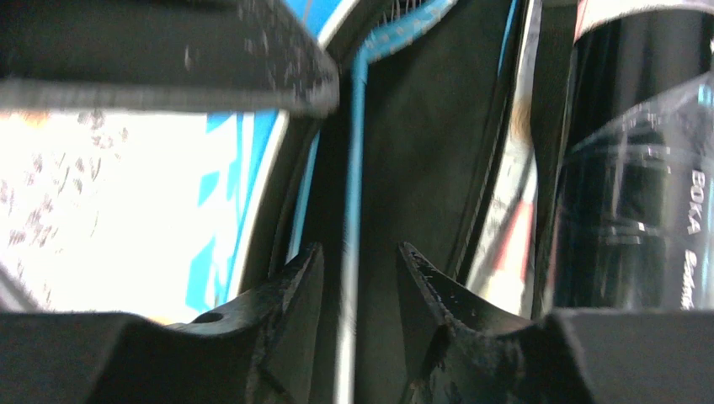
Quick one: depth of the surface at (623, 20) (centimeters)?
17.5 centimeters
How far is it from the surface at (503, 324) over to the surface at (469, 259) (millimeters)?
151 millimeters
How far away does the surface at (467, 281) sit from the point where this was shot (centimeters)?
21.2 centimeters
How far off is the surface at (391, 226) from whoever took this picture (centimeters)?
22.5 centimeters
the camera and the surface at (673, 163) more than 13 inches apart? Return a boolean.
false
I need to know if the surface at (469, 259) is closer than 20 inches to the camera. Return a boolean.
true
